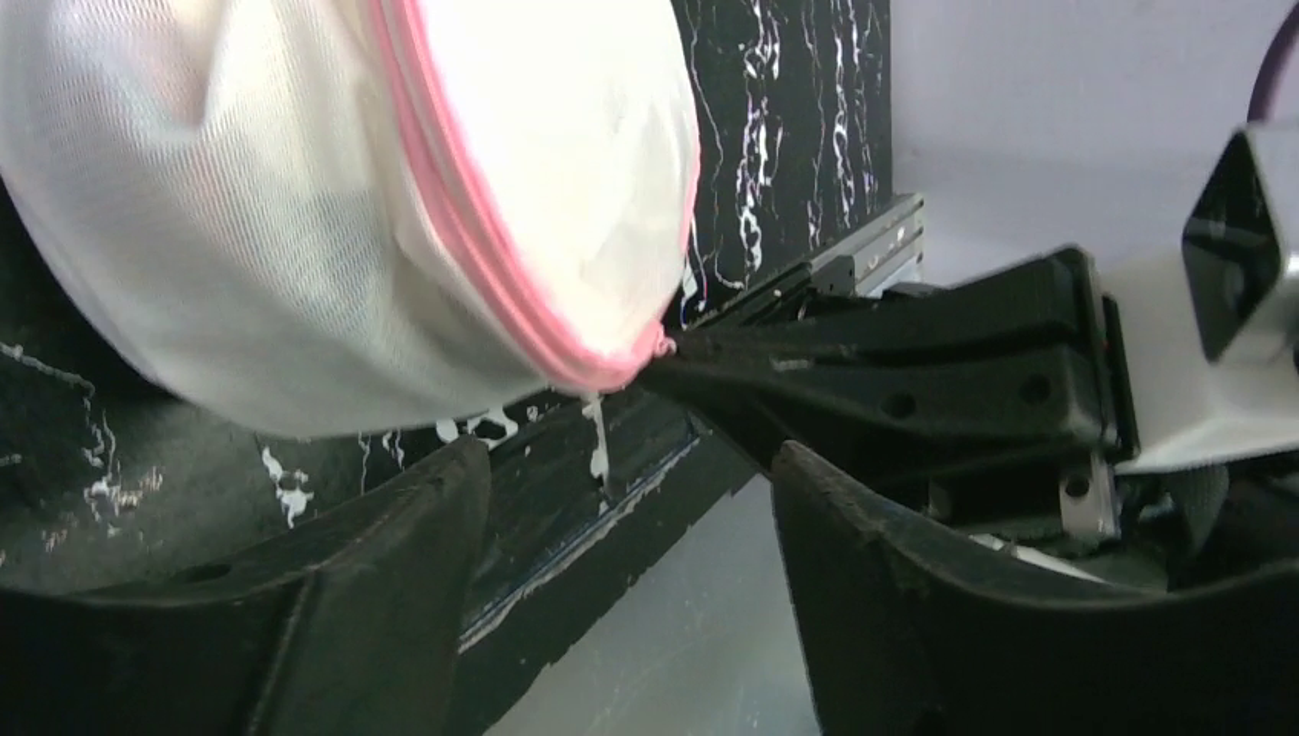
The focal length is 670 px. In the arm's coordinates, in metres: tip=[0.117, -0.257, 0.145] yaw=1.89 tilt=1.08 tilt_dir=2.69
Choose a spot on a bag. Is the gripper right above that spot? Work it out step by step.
Bag: at (354, 192)
Going straight down, the gripper lands at: (326, 381)
Gap right in the picture ≈ -0.042 m, ignoring height (the point only appears right of the landing spot because of the viewpoint)
Gap up in the picture ≈ 0.056 m
Picture right, in the arm's axes = (cos(yaw), sin(yaw)) = (cos(1.89), sin(1.89)) = (-0.314, 0.949)
Picture up, in the arm's axes = (-sin(yaw), cos(yaw)) = (-0.949, -0.314)
Move = gap right × picture right + gap up × picture up = -0.042 × (-0.314, 0.949) + 0.056 × (-0.949, -0.314) = (-0.040, -0.057) m
Goal = tip + move = (0.117, -0.257) + (-0.040, -0.057) = (0.077, -0.314) m
Length of the move = √((-0.040)² + (-0.057)²) = 0.070 m
Lined up (within 0.02 m)? 0.070 ≥ 0.02, so no
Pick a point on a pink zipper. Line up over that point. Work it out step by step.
Pink zipper: at (461, 210)
Going straight down, the gripper lands at: (326, 381)
Gap right in the picture ≈ -0.030 m, ignoring height (the point only appears right of the landing spot because of the viewpoint)
Gap up in the picture ≈ 0.052 m
Picture right, in the arm's axes = (cos(yaw), sin(yaw)) = (cos(1.89), sin(1.89)) = (-0.314, 0.949)
Picture up, in the arm's axes = (-sin(yaw), cos(yaw)) = (-0.949, -0.314)
Move = gap right × picture right + gap up × picture up = -0.030 × (-0.314, 0.949) + 0.052 × (-0.949, -0.314) = (-0.040, -0.045) m
Goal = tip + move = (0.117, -0.257) + (-0.040, -0.045) = (0.077, -0.302) m
Length of the move = √((-0.040)² + (-0.045)²) = 0.060 m
Already lined up (within 0.02 m)? 0.060 ≥ 0.02, so no
